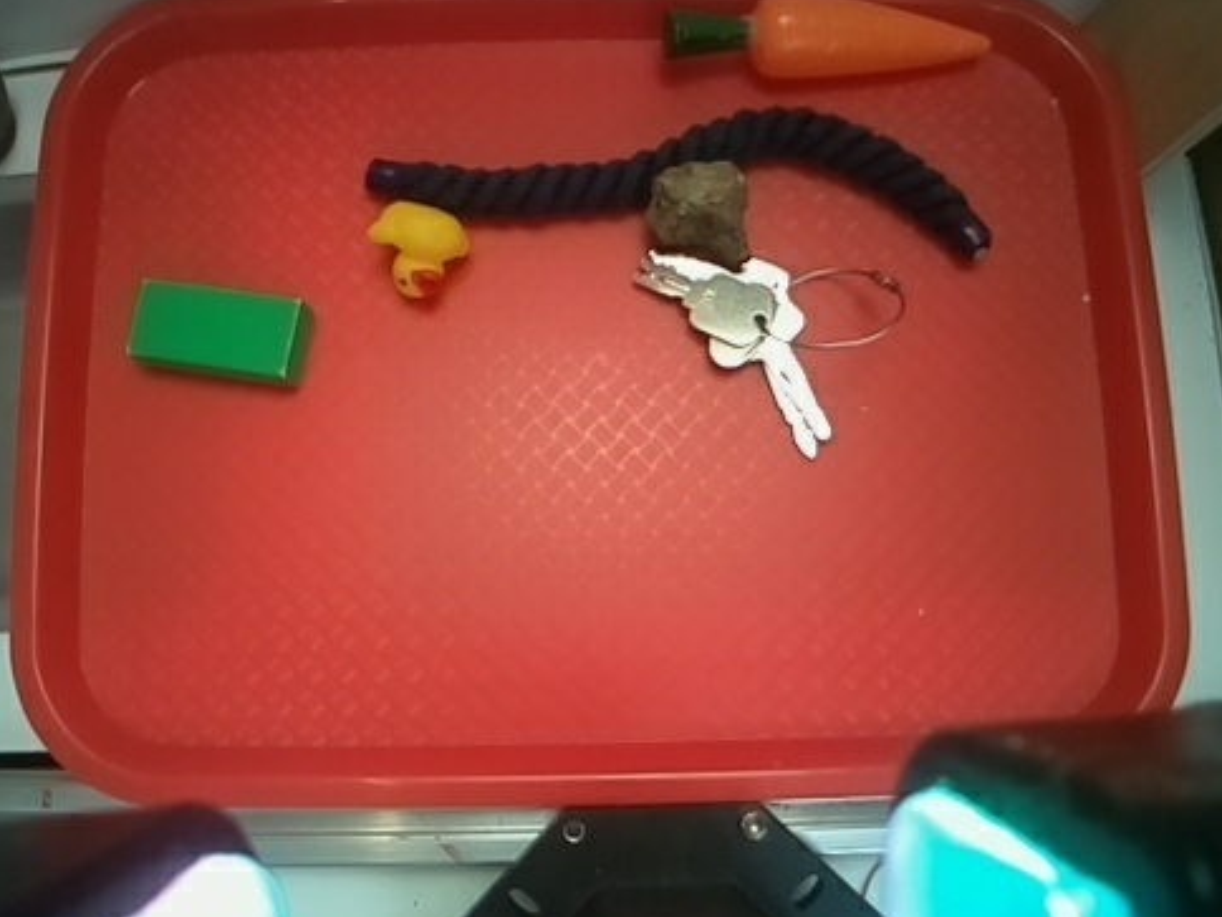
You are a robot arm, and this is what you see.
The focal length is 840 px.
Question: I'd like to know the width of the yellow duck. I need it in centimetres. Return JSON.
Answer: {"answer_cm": 2.9}

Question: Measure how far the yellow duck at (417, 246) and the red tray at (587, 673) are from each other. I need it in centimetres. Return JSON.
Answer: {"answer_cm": 15.6}

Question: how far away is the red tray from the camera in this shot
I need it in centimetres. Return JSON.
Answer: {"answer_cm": 28.9}

